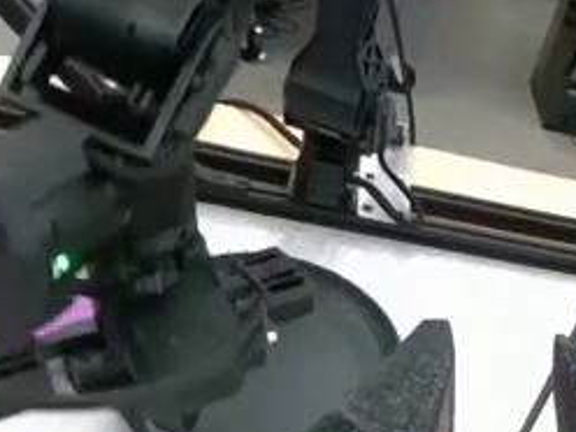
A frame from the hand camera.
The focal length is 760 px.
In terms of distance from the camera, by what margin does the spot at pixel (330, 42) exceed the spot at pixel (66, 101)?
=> 0.261 metres.
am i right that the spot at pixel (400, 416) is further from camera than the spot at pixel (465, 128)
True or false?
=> False.
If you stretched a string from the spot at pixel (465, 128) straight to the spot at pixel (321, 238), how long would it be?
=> 2.126 metres.
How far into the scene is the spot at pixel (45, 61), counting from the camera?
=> 0.326 metres.
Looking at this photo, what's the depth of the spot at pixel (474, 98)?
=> 2.862 metres.
